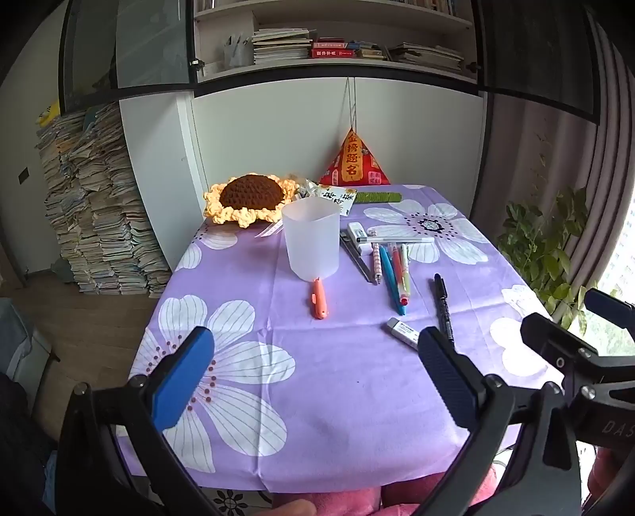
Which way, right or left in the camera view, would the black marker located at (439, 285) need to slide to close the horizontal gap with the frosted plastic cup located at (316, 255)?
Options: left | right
left

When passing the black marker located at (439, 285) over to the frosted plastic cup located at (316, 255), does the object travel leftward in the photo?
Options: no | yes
yes

